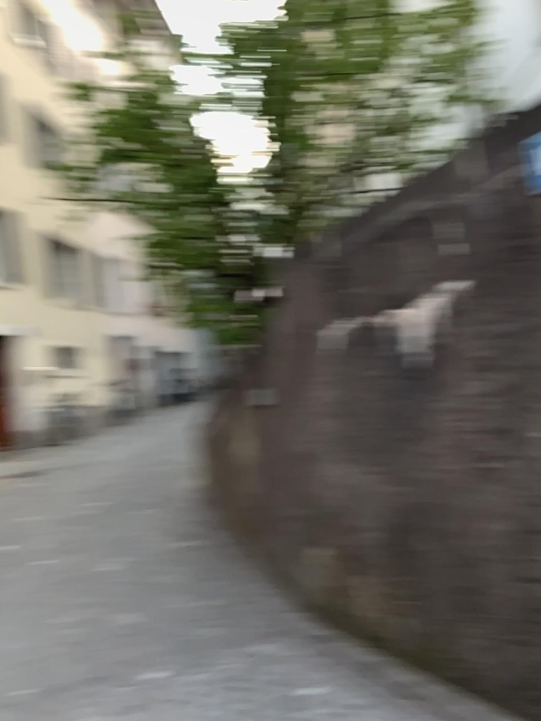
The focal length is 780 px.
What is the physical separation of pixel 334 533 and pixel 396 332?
46.2 inches

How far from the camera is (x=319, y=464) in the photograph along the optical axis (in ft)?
13.9

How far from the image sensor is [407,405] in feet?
11.6

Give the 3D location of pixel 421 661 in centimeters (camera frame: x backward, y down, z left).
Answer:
(-342, 132, -66)

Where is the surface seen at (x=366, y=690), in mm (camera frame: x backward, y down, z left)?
(-3401, 1432, -418)

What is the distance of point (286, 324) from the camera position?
4538mm

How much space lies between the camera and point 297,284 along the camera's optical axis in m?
4.42

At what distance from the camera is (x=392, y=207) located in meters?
3.61

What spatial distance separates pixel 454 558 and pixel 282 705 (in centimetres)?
99

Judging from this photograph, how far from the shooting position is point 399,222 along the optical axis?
3561 mm

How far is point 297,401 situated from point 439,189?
1.59 metres

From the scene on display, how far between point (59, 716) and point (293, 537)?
1550 millimetres

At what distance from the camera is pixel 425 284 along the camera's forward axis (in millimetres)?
3403

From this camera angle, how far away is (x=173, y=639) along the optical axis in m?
4.41

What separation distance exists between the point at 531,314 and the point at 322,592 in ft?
6.89

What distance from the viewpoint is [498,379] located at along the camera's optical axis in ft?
9.81

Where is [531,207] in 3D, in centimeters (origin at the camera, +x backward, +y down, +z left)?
(-282, -55, -95)
